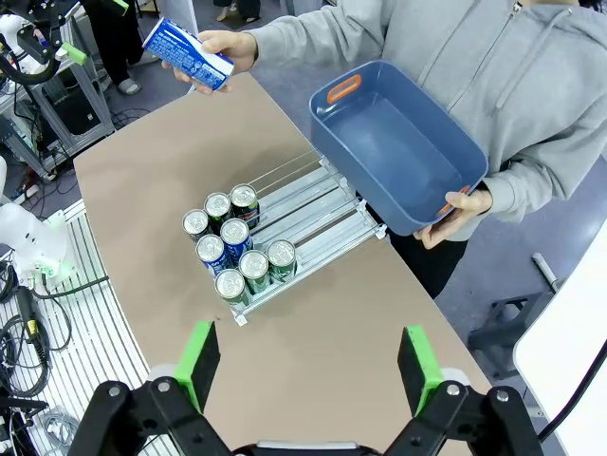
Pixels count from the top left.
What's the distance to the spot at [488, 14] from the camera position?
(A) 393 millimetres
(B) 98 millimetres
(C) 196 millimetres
A
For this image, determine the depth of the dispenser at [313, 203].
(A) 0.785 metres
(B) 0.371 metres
A
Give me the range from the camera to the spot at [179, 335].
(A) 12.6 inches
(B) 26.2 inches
B
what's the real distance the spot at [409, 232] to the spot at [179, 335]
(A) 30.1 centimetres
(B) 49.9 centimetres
B
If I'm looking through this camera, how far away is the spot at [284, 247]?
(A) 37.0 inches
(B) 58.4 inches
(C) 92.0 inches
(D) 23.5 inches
D
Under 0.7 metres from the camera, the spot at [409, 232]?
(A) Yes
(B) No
A
